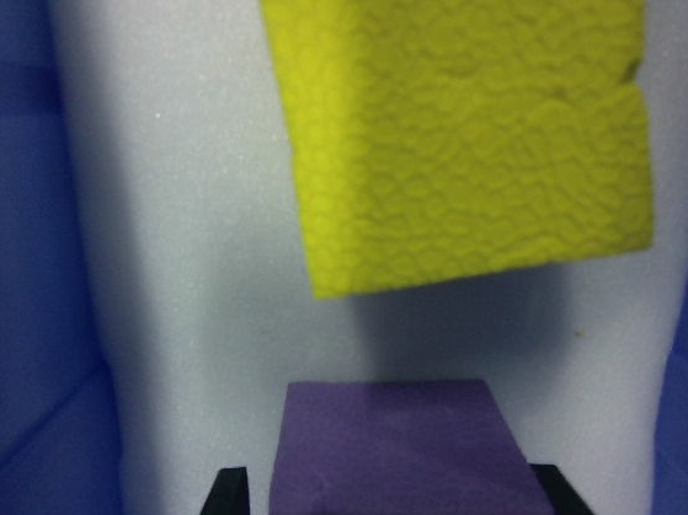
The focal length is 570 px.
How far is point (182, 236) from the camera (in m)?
0.159
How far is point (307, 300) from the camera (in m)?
0.165
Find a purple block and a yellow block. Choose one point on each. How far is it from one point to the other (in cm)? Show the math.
Purple block: at (405, 483), depth ≈ 12.1 cm
Yellow block: at (460, 138), depth ≈ 9.2 cm
Gap across the image ≈ 6.6 cm
Depth gap = 12.1 - 9.2 = 2.9 cm
Distance = √(gap across the image² + depth gap²) = √(6.6² + 2.9²) = 7.2 cm
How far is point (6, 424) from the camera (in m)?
0.126
